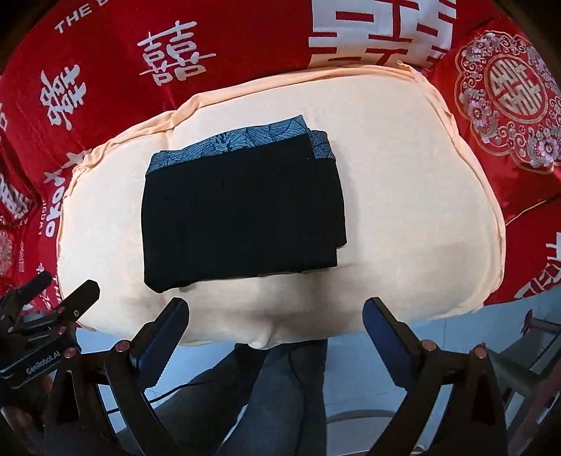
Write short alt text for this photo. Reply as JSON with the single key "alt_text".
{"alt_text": "A folded dark garment lies on a cream cloth surface, with patterned red fabric behind it and black gripper parts in the foreground."}

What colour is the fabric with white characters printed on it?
The fabric with white characters is red.

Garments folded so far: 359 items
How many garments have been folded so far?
359 items

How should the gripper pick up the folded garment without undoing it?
Grip all layers together and lift slowly.

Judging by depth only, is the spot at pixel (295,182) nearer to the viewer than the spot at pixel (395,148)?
yes

